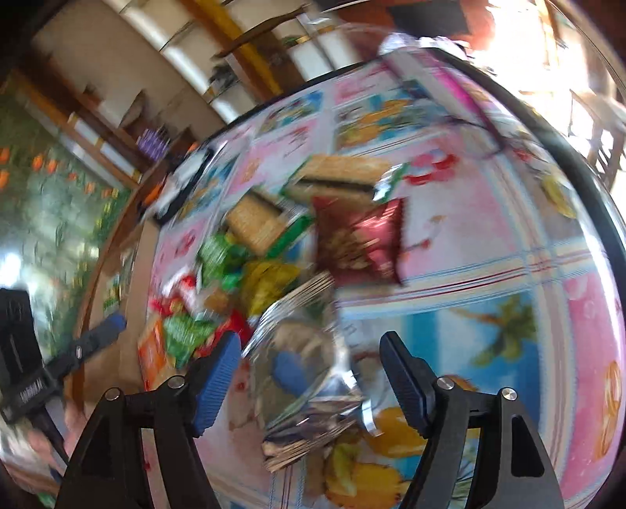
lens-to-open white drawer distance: not in this picture
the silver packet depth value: 110 mm
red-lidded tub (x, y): not in view
